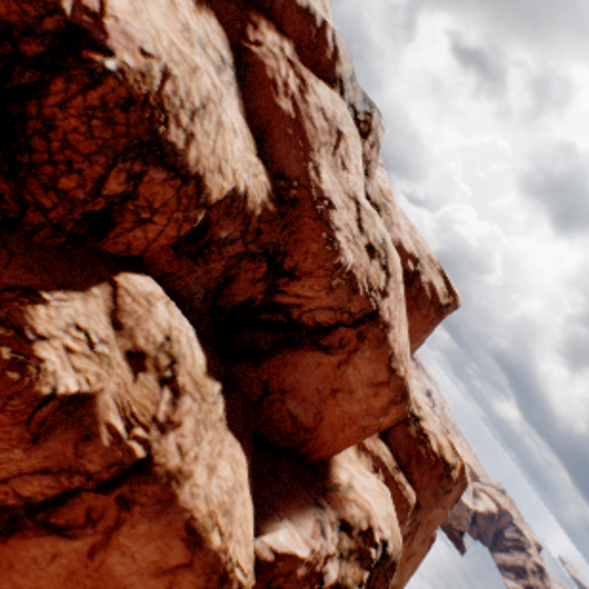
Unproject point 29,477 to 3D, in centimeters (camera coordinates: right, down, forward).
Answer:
(-803, 558, 2055)

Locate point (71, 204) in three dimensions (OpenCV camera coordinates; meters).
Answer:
(-7.06, -2.98, 20.72)

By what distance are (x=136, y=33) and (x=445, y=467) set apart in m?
45.6

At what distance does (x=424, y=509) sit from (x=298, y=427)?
24580 mm

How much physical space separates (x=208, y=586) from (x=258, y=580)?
201 inches

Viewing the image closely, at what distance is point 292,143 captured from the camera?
103 feet

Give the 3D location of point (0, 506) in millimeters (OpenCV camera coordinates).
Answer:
(-9382, 6809, 21831)

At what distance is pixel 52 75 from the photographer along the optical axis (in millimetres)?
19232

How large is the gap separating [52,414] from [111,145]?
8.58m

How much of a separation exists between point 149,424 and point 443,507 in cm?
4314

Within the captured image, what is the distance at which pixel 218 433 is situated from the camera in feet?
85.8

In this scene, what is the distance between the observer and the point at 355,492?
37408 millimetres

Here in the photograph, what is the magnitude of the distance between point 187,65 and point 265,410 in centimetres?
1964

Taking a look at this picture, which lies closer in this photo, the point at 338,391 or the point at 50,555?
the point at 50,555

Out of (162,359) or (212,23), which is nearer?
(162,359)

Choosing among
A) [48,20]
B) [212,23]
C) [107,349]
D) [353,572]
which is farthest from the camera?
[353,572]

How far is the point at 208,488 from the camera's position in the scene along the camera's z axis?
24.7 m

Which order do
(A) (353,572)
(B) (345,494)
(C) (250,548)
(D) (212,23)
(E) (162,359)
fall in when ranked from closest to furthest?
(E) (162,359)
(C) (250,548)
(D) (212,23)
(A) (353,572)
(B) (345,494)

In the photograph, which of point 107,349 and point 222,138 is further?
point 222,138

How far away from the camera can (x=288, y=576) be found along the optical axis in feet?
98.9

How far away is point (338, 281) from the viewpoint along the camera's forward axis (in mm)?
31956

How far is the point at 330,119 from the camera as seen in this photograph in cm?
3345

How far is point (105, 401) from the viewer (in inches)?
830
